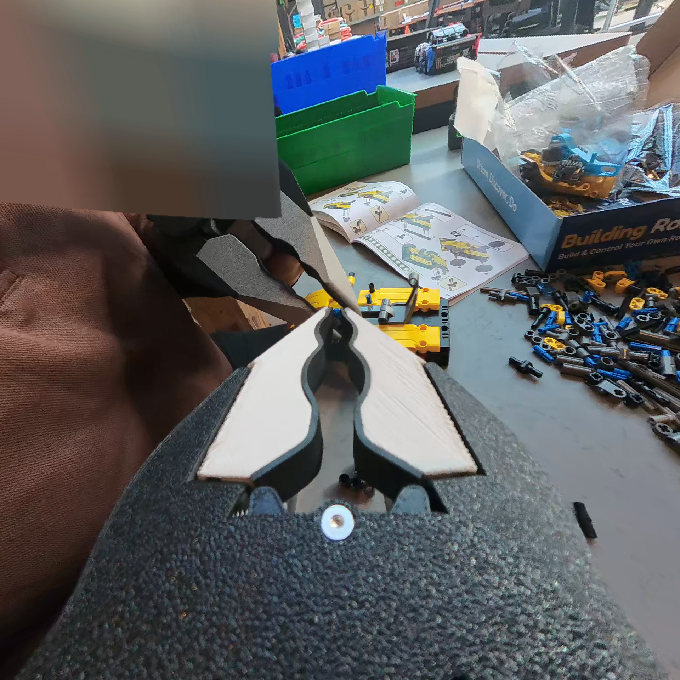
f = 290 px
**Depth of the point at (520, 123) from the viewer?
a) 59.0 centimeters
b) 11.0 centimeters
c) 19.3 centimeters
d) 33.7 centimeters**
d)

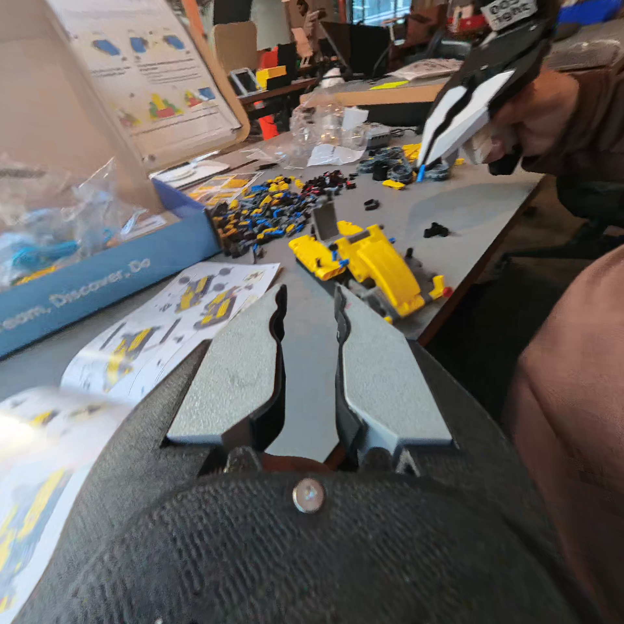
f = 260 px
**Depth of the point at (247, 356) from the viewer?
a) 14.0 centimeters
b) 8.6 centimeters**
b)

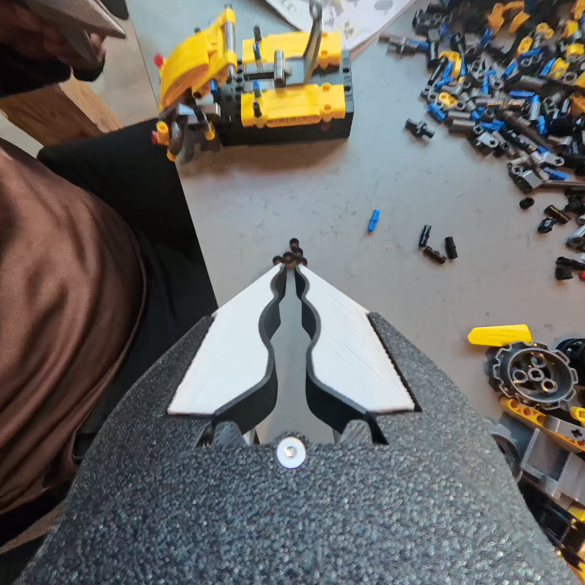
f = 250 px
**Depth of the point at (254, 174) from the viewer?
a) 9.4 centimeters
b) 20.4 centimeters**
b)

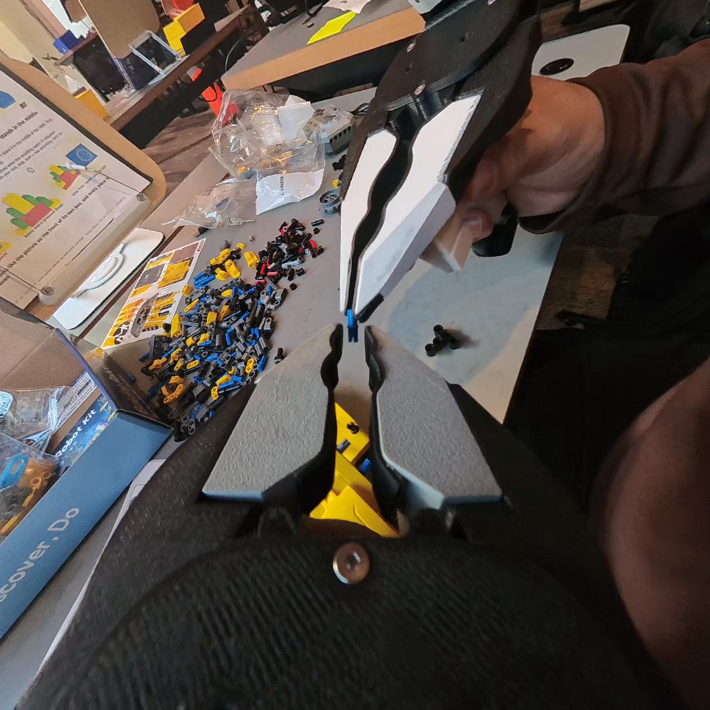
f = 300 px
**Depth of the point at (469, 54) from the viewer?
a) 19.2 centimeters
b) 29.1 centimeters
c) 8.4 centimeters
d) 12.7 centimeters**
d)

